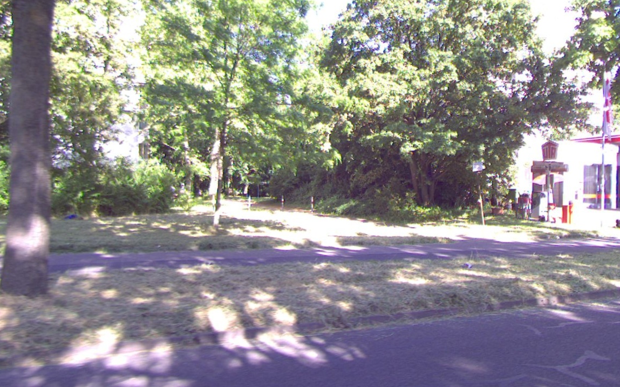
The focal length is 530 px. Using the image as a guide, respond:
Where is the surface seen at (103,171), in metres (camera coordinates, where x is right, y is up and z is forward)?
(-8.59, 0.89, 22.97)

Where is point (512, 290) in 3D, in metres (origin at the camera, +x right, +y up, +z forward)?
(3.10, -1.43, 7.94)

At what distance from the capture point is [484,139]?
815 inches

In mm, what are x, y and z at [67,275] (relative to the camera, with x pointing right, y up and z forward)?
(-3581, -1166, 8185)

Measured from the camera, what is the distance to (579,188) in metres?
35.5

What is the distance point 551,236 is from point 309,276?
11211 millimetres

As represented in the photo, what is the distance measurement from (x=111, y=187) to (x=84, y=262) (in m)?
15.5

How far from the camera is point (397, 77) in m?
22.6

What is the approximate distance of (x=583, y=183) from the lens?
38612 mm

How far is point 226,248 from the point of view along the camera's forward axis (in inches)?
493

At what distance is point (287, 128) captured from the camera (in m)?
17.1

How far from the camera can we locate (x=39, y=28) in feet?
21.3

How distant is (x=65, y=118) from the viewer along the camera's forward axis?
2299 centimetres

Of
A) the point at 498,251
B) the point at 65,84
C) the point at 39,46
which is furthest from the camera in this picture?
the point at 65,84

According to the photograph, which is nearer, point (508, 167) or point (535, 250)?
point (535, 250)

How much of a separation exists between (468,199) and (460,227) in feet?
38.4

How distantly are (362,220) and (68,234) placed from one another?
11.9 m

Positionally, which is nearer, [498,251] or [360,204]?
[498,251]

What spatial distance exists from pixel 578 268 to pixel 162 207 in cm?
2237

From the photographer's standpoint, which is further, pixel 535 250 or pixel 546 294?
pixel 535 250

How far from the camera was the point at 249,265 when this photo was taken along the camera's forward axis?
9.52m

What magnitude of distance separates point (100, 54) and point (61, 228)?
12.9 m

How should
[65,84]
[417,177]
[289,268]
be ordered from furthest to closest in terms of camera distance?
[417,177]
[65,84]
[289,268]
